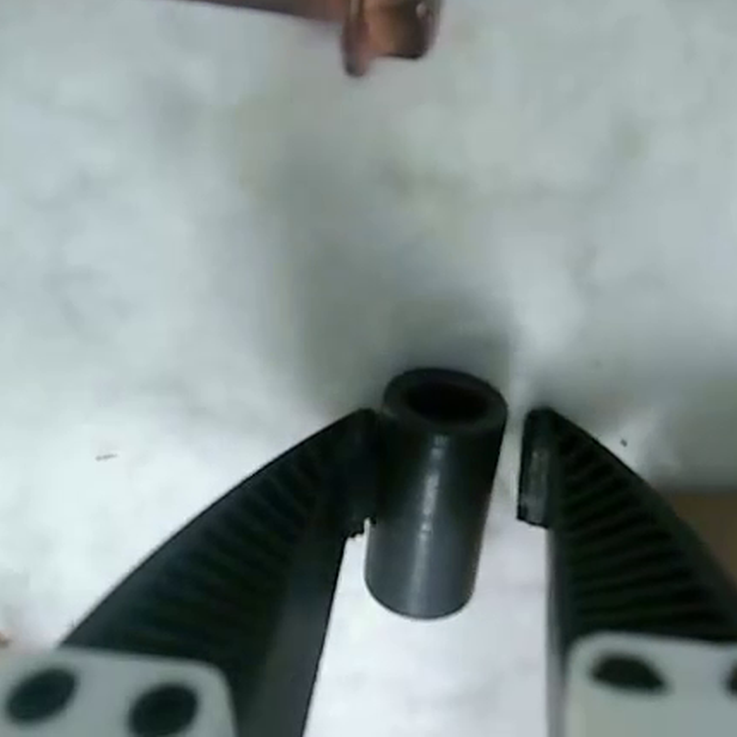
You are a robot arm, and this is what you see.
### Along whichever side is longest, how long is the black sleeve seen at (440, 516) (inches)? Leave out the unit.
1.6

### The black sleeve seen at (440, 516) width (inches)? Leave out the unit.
0.7

